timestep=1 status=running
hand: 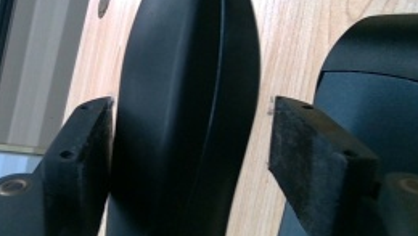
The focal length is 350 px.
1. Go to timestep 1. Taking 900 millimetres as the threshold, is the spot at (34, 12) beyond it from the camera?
yes
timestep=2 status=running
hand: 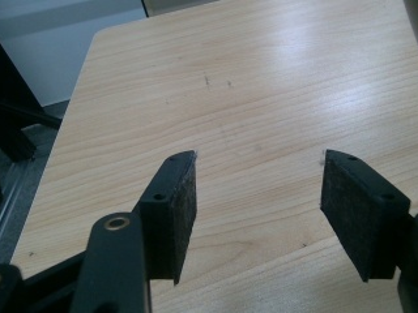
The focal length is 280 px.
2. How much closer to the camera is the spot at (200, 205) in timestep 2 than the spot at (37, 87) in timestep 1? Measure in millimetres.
1196 millimetres
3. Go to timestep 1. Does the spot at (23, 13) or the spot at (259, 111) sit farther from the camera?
the spot at (23, 13)
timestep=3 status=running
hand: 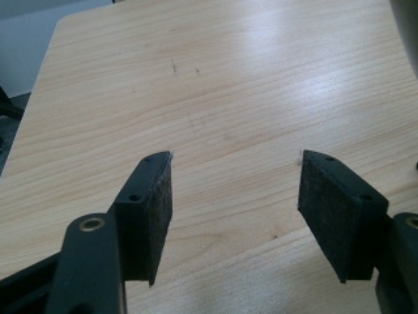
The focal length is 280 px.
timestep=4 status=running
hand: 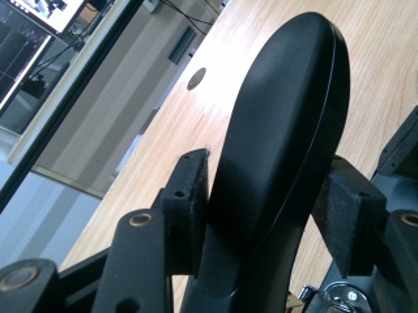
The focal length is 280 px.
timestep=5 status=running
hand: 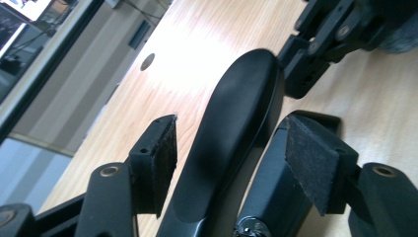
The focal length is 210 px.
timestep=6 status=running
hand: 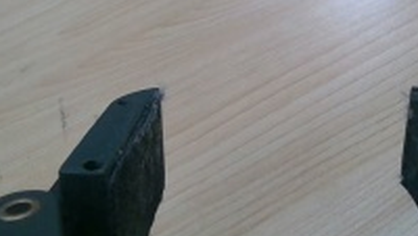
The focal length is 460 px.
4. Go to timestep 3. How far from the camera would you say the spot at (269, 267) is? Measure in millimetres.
roughly 133 millimetres
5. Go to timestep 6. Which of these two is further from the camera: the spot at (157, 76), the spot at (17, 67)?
the spot at (17, 67)
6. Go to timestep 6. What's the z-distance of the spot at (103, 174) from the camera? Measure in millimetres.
roughly 72 millimetres
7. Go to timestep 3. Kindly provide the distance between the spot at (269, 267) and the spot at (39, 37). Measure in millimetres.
roughly 1491 millimetres
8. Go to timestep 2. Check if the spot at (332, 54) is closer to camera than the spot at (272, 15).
yes
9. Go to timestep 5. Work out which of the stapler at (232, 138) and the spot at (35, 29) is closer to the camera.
the stapler at (232, 138)
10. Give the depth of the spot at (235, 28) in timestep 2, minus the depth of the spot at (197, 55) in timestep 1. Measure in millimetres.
319 millimetres
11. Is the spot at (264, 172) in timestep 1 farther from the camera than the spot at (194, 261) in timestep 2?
yes
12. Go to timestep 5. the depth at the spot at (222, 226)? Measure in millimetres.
roughly 101 millimetres
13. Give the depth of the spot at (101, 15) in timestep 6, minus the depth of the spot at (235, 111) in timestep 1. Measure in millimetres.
288 millimetres
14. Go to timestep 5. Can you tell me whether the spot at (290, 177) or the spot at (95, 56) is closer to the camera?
the spot at (290, 177)
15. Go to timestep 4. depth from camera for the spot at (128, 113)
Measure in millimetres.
roughly 1522 millimetres
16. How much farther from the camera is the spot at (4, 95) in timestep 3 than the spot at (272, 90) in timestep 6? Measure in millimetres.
976 millimetres
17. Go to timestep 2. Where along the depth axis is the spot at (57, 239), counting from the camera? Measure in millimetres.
roughly 183 millimetres
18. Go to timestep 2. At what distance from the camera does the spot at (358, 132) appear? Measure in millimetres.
roughly 195 millimetres
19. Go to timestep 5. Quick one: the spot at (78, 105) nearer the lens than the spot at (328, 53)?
no
